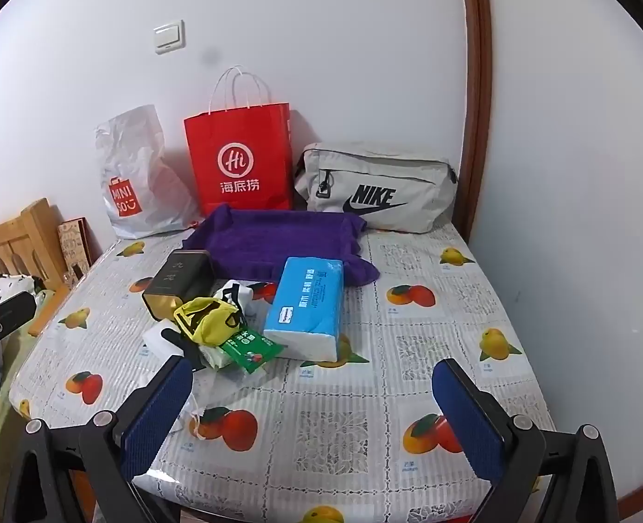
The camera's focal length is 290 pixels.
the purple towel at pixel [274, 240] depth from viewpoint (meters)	0.603
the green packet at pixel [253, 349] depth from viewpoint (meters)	0.318
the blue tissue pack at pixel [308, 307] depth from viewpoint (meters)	0.356
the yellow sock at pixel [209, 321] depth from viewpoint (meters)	0.316
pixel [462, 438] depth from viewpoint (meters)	0.075
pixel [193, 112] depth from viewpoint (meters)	0.637
